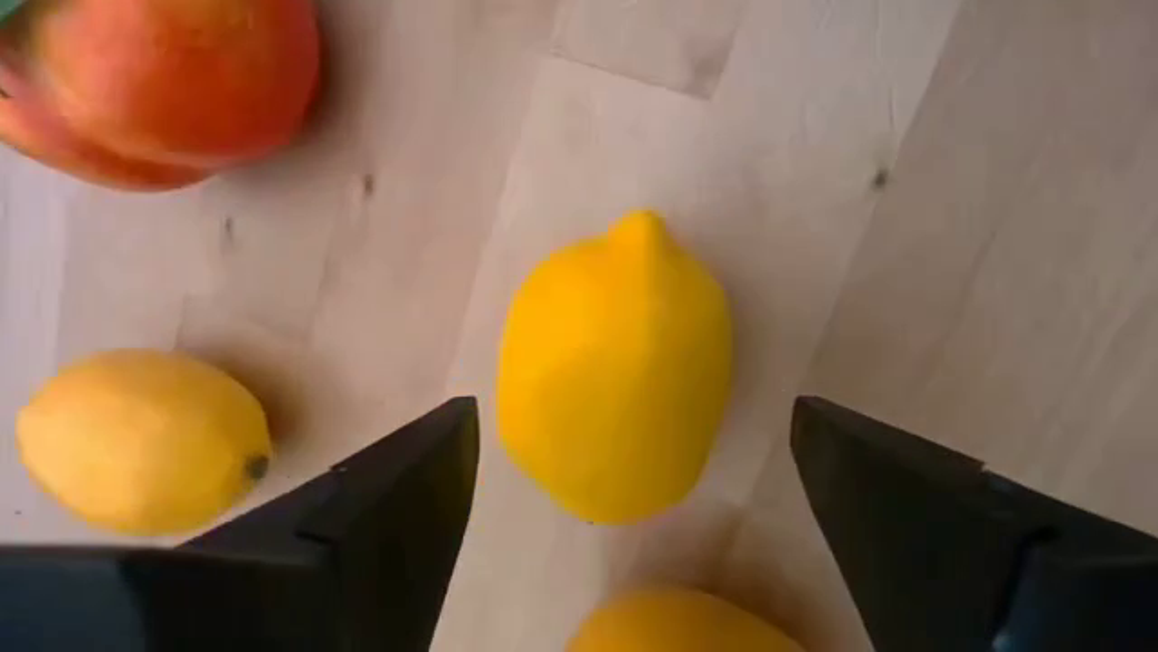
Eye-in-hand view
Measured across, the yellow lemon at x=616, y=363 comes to fifty-three millimetres.
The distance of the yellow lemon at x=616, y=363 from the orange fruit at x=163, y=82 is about one hundred twelve millimetres.
